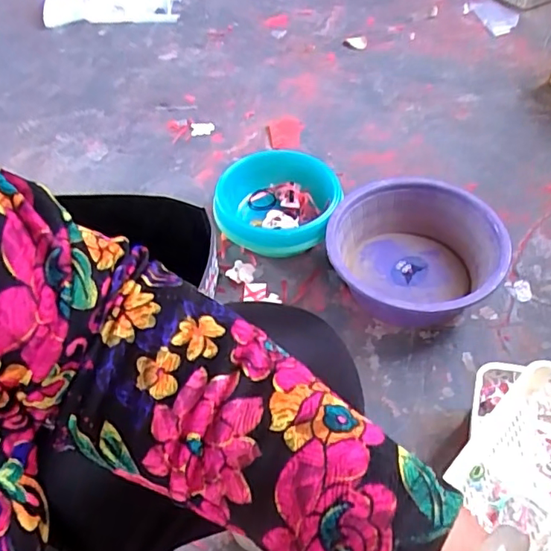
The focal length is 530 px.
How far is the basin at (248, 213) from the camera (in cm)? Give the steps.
Endpoints: (213, 198), (343, 198)
Actual size ≈ 24.5 cm
Size in pixels = 343 − 213 = 130 px
Distance from the camera = focal length × actual size ÷ size in pixels = 530 × 24.5 ÷ 130 = 99.9 cm
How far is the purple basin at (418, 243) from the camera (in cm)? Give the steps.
Endpoints: (326, 251), (512, 251)
Actual size ≈ 31.5 cm
Size in pixels = 512 − 326 = 186 px
Distance from the camera = focal length × actual size ÷ size in pixels = 530 × 31.5 ÷ 186 = 89.8 cm
